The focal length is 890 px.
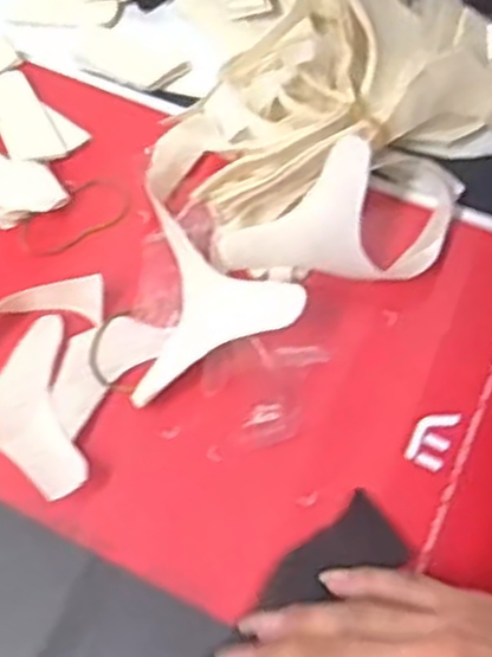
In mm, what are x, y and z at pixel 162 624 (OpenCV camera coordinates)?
(-35, 123, 399)

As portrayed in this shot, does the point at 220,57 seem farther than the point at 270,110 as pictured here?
Yes

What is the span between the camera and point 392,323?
44.0 centimetres

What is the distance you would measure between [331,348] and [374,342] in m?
0.02

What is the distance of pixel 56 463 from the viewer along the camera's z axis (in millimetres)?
409

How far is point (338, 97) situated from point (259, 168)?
6.1cm

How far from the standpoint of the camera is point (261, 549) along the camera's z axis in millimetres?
408

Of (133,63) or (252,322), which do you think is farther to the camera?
(133,63)

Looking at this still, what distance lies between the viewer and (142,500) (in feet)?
1.38

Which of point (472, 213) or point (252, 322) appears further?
point (472, 213)

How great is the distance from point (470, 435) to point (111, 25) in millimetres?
314

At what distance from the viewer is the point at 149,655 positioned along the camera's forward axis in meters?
0.40

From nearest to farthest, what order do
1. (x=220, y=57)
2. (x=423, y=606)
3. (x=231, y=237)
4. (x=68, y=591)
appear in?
(x=423, y=606) → (x=68, y=591) → (x=231, y=237) → (x=220, y=57)

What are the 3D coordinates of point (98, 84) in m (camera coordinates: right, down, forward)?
(-0.086, -0.142, 0.510)

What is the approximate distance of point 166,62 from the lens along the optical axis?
0.51m

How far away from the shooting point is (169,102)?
19.73 inches

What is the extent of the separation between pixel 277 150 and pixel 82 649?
9.55 inches

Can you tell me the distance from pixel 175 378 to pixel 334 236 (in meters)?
0.10

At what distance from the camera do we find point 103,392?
1.427 feet

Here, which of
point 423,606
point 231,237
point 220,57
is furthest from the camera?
point 220,57

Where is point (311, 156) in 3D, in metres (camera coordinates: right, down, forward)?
(0.033, -0.086, 0.441)

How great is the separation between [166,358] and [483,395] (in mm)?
150

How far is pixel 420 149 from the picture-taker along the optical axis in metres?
0.48
